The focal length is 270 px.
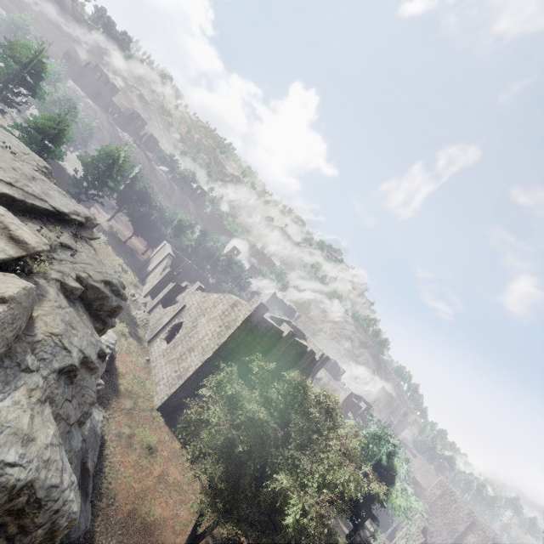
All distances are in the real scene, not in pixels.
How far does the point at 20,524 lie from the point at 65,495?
73 cm

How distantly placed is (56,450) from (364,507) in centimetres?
3044

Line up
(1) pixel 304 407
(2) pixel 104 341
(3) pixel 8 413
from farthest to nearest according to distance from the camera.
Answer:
(2) pixel 104 341, (1) pixel 304 407, (3) pixel 8 413

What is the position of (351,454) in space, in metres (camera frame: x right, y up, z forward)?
(4.16, -9.54, 14.23)

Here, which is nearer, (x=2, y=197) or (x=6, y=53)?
(x=2, y=197)

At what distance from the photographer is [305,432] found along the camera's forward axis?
14.6 meters

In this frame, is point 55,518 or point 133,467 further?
point 133,467

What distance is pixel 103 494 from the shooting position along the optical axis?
1411cm

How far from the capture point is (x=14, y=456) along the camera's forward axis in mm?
3807

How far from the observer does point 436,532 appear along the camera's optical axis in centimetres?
4725

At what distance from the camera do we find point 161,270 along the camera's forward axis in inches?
1608

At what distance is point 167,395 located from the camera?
23094 mm

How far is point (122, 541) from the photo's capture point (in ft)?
42.9

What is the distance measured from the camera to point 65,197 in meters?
11.6

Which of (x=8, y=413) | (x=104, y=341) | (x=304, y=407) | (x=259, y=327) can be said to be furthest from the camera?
(x=259, y=327)

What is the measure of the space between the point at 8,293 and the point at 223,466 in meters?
12.7

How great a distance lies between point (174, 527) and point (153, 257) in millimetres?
37911

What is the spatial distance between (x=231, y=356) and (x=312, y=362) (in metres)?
10.3

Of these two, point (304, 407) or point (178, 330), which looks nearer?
point (304, 407)

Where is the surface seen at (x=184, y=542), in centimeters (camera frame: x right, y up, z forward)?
(-506, -1557, 1564)

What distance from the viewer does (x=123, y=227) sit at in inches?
2506

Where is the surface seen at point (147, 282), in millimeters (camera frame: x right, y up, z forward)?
(-18899, -1613, 41281)

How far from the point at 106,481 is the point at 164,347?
14.5 meters
